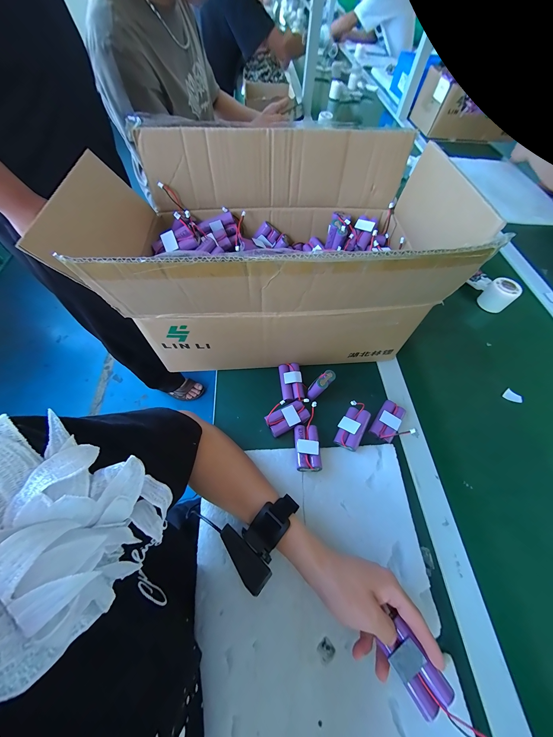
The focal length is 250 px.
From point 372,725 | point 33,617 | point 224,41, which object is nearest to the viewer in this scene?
point 33,617

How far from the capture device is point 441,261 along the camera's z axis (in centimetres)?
23.7

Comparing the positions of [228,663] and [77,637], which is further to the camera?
[228,663]

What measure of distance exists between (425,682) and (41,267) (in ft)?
2.834

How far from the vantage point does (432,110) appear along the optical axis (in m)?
0.969

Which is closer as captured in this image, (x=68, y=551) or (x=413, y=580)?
(x=68, y=551)

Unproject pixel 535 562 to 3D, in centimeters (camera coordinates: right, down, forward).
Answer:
(55.9, 41.7, 54.7)

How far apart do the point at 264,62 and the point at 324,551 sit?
190.1 cm

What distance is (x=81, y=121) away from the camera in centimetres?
50.7

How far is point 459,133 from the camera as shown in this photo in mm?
977

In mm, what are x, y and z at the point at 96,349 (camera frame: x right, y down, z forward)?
(-932, -104, 1310)

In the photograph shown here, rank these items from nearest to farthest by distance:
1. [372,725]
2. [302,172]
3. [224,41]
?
[372,725] → [302,172] → [224,41]

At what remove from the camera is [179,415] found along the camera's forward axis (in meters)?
0.312

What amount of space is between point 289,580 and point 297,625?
0.040m

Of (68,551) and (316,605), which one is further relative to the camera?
(316,605)

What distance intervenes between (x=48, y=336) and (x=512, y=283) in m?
1.860

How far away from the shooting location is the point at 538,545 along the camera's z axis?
0.554m

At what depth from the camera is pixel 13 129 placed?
17.07 inches

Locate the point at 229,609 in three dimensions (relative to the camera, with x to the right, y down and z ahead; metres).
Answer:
(-0.053, 0.271, 0.292)

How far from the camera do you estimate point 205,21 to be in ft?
3.319

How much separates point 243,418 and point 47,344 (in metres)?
1.436

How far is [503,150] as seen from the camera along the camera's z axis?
1007 mm

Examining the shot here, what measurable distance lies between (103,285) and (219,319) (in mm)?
123
